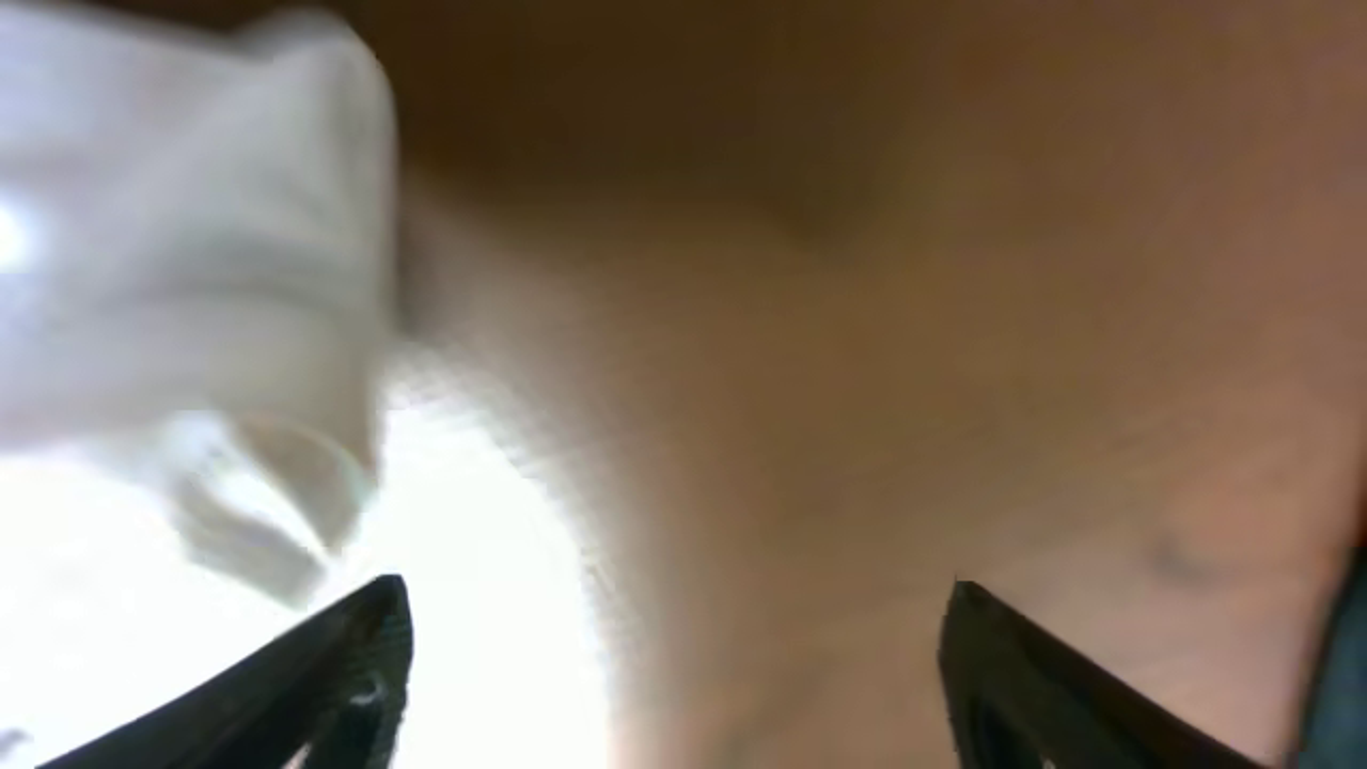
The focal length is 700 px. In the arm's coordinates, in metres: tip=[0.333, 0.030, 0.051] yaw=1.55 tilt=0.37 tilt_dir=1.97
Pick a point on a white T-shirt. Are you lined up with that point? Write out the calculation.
White T-shirt: pixel (174, 321)
Spot straight below the gripper: (581, 464)
Offset right in the image ~ -0.072 m
Offset up in the image ~ 0.036 m
Image right, in the arm's axes = (cos(yaw), sin(yaw)) = (cos(1.55), sin(1.55)) = (0.021, 1.000)
Image up, in the arm's axes = (-sin(yaw), cos(yaw)) = (-1.000, 0.021)
Move = offset right * image right + offset up * image up = -0.072 * (0.021, 1.000) + 0.036 * (-1.000, 0.021) = (-0.038, -0.071) m
Target = tip + move = (0.333, 0.030) + (-0.038, -0.071) = (0.295, -0.041) m
Length of the move = sqrt((-0.038)**2 + (-0.071)**2) = 0.081 m
Lined up (within 0.02 m)? 0.081 >= 0.02, so no
